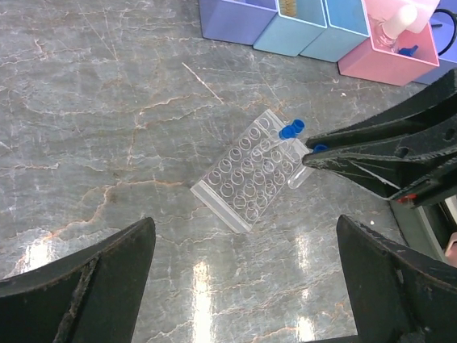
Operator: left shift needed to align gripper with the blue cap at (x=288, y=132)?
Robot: no
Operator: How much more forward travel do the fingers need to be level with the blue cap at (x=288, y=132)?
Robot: about 166 millimeters
